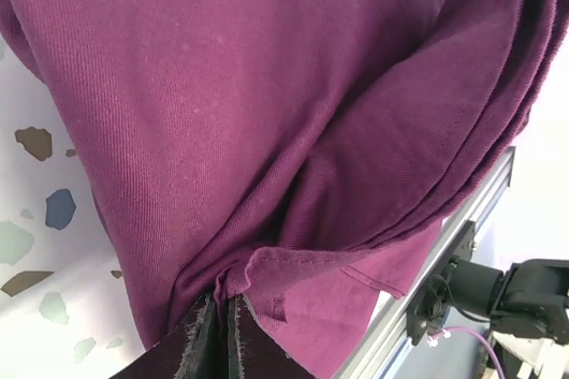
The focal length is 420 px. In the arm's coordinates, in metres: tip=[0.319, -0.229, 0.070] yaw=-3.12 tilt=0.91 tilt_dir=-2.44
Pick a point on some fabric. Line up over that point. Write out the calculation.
Fabric: at (279, 127)
Going straight down, the gripper lands at: (133, 251)
Offset right in the picture ≈ 0.023 m
Offset up in the picture ≈ 0.058 m
Picture right, in the arm's axes = (cos(yaw), sin(yaw)) = (cos(-3.12), sin(-3.12)) = (-1.000, -0.022)
Picture up, in the arm's axes = (-sin(yaw), cos(yaw)) = (0.022, -1.000)
Move = offset right × picture right + offset up × picture up = 0.023 × (-1.000, -0.022) + 0.058 × (0.022, -1.000) = (-0.022, -0.059) m
Target = tip + move = (0.319, -0.229) + (-0.022, -0.059) = (0.297, -0.288) m
Distance to move = √((-0.022)² + (-0.059)²) = 0.063 m
Lined up already (within 0.02 m)? 0.063 ≥ 0.02, so no
